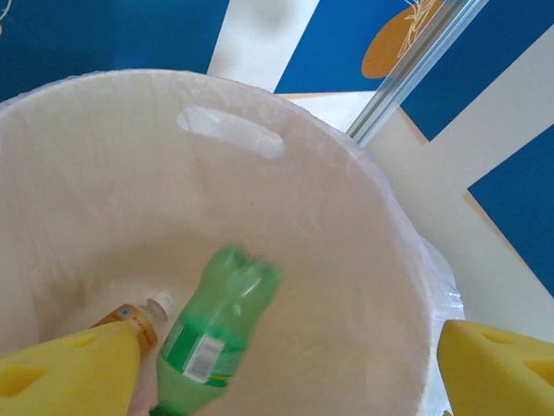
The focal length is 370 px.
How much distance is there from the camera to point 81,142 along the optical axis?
240mm

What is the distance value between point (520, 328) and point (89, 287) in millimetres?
674

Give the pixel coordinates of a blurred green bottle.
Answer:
(212, 331)

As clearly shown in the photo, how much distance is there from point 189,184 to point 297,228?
107mm

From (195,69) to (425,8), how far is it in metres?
0.38

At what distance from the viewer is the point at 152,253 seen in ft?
1.32

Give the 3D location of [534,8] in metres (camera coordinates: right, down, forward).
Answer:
(0.371, -0.286, 0.512)

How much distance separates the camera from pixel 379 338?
24.6cm

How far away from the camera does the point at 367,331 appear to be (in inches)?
10.23

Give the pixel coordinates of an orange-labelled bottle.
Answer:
(147, 311)

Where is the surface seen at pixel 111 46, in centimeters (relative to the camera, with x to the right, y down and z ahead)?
(-17.1, -16.7, 37.5)

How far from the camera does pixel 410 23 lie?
1.893 feet

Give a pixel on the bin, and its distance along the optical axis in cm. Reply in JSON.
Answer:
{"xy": [355, 262], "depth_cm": 27.7}

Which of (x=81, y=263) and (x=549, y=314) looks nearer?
(x=81, y=263)

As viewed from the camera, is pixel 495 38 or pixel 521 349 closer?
pixel 521 349

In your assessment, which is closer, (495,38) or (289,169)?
(289,169)

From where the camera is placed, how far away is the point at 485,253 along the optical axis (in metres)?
0.64

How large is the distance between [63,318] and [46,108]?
0.24 metres

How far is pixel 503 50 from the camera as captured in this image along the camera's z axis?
0.55 metres

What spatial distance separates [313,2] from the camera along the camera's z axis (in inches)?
17.72
